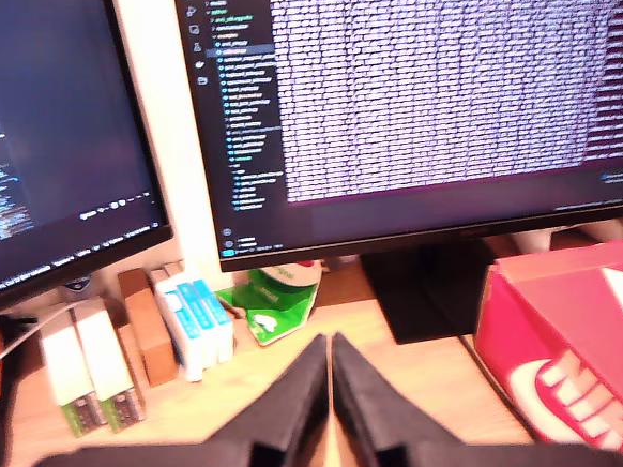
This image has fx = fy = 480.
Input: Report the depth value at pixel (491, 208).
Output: 52.1 centimeters
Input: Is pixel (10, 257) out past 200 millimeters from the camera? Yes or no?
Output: yes
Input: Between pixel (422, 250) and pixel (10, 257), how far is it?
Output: 48.7 centimeters
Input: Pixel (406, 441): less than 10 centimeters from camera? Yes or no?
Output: yes
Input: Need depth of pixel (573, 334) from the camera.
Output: 39.5 centimeters
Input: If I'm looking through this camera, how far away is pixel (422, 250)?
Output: 67.7 centimeters
